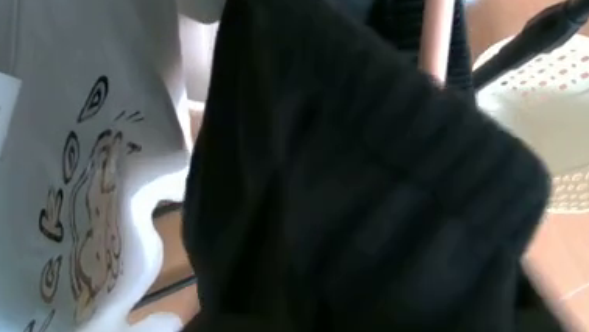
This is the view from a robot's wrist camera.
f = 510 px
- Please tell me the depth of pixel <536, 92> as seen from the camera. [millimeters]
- 1148 mm
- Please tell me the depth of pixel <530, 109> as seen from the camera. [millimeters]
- 1173 mm
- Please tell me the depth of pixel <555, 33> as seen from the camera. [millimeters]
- 414 mm
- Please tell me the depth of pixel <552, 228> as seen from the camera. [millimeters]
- 1340 mm
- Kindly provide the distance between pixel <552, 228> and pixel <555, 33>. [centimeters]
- 108.2 cm
